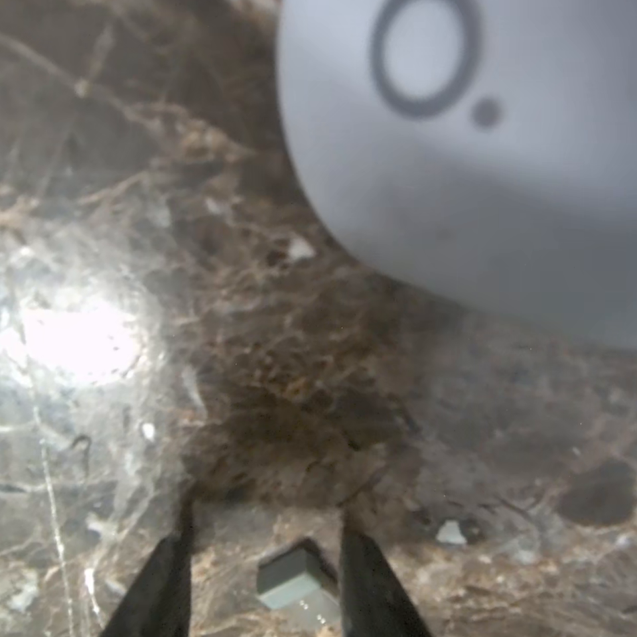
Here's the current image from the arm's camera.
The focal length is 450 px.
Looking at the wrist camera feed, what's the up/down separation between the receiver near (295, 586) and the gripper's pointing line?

down 0.9 centimetres

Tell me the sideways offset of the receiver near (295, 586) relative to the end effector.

right 0.7 centimetres

